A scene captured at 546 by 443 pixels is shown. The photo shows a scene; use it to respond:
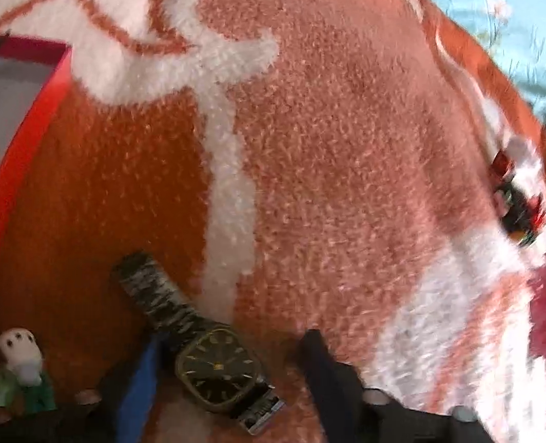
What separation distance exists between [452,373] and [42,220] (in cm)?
21.7

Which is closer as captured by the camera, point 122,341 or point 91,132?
point 122,341

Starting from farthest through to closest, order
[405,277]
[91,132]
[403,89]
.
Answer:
1. [403,89]
2. [405,277]
3. [91,132]

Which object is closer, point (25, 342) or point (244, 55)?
point (25, 342)

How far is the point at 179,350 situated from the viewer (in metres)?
0.099

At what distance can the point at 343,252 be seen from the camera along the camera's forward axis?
146 millimetres

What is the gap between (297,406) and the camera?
0.106 metres

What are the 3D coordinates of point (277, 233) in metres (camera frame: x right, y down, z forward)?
(0.002, 0.005, 0.139)

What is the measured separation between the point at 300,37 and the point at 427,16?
24.7cm

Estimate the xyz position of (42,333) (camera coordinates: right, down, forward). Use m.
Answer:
(-0.083, 0.040, 0.088)

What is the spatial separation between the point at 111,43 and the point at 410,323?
0.225 m

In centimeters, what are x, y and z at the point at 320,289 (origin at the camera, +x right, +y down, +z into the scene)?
(2.1, 2.9, 13.3)

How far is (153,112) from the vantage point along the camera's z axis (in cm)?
14.7

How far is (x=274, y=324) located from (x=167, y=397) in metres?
0.050

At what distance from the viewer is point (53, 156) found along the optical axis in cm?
11.4

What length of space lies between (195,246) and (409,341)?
0.112m

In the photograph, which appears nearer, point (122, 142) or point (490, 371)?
point (122, 142)

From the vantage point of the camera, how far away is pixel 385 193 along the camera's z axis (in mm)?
173

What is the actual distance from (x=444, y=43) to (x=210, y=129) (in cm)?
36.8

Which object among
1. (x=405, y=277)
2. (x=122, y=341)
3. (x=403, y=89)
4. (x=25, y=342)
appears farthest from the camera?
(x=403, y=89)

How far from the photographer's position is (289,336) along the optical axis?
0.391 ft

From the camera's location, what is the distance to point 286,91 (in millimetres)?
182

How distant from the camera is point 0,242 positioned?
0.085m
